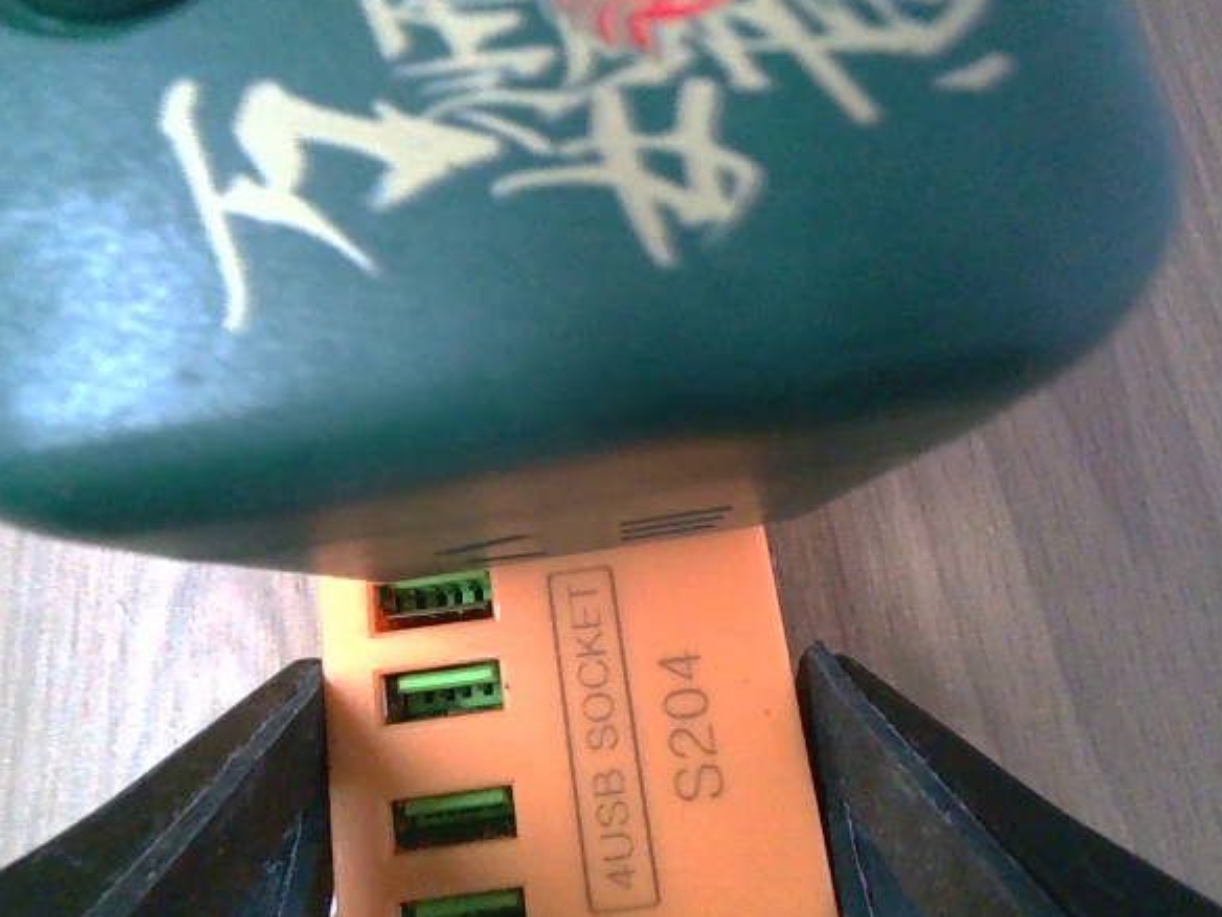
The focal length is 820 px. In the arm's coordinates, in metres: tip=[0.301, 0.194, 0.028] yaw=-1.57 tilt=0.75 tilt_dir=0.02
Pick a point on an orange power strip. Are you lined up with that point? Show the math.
Orange power strip: at (570, 740)
Spot straight below the gripper: (574, 705)
Gap right in the image: about 0.000 m
Gap up in the image: about -0.003 m
Image right, in the arm's axes = (cos(yaw), sin(yaw)) = (cos(-1.57), sin(-1.57)) = (0.001, -1.000)
Image up, in the arm's axes = (-sin(yaw), cos(yaw)) = (1.000, 0.001)
Move = gap right * image right + gap up * image up = 0.000 * (0.001, -1.000) + (-0.003) * (1.000, 0.001) = (-0.003, 0.000) m
Target = tip + move = (0.301, 0.194) + (-0.003, 0.000) = (0.298, 0.194) m
Distance to move = sqrt((-0.003)^2 + 0.000^2) = 0.003 m
Lined up (within 0.02 m)? 0.003 < 0.02, so yes
